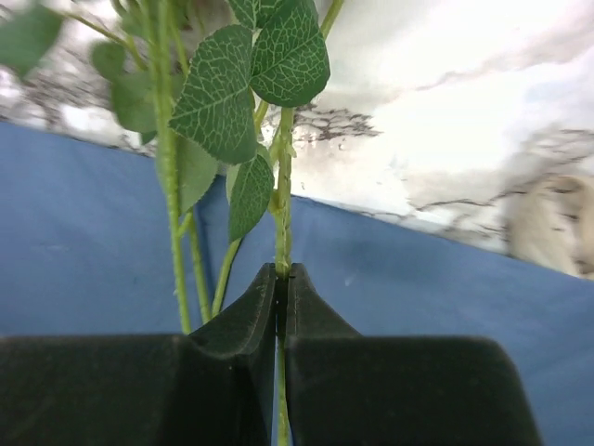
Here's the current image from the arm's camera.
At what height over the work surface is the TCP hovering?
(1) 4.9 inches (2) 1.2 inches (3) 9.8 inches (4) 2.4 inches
(4)
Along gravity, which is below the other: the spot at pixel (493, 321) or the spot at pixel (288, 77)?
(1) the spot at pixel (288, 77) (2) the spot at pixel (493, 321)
(2)
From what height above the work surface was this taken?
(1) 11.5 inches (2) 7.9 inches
(2)
